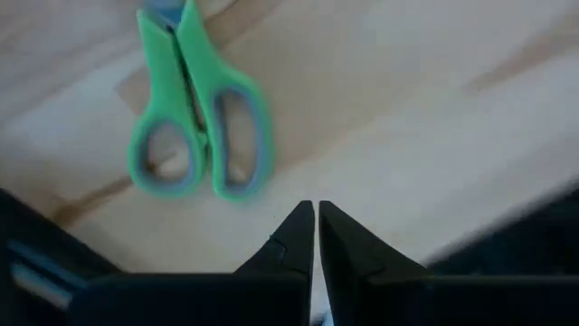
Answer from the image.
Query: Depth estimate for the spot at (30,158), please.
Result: 15.1 cm
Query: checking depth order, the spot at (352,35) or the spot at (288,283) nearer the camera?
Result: the spot at (288,283)
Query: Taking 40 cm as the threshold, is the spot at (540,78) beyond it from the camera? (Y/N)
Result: N
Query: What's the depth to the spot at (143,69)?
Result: 13.7 cm
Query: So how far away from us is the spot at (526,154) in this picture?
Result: 20.4 cm
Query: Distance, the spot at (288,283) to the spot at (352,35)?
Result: 13.9 cm
